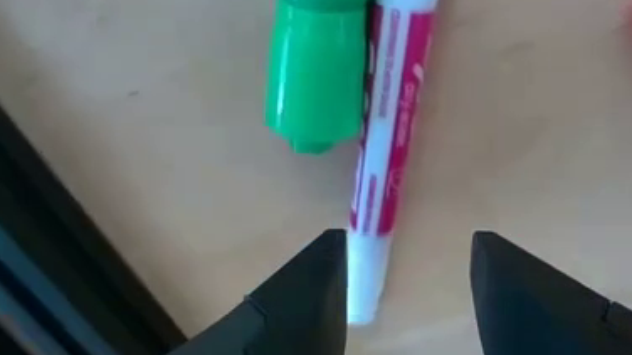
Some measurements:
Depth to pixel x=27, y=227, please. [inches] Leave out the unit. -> 4.8
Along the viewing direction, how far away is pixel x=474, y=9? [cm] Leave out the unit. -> 9.1
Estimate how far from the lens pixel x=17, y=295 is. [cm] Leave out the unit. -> 12.8
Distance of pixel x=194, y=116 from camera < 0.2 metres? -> Yes
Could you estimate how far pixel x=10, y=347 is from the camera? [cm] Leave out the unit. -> 14.2
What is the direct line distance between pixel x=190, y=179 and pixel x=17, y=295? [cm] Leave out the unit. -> 4.7
